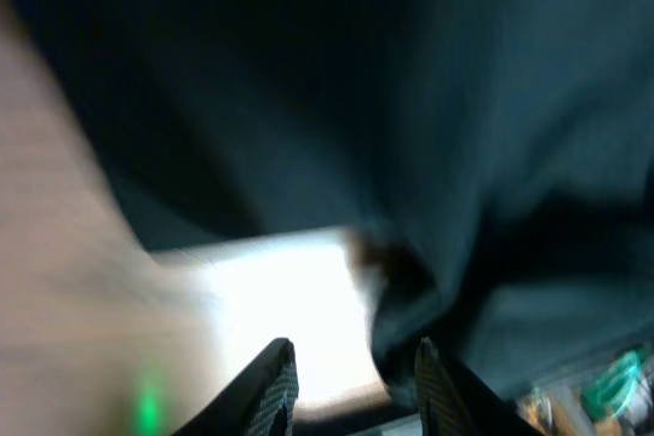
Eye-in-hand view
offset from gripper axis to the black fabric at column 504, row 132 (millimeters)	50 right / 40 up
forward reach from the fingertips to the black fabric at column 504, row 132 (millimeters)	62
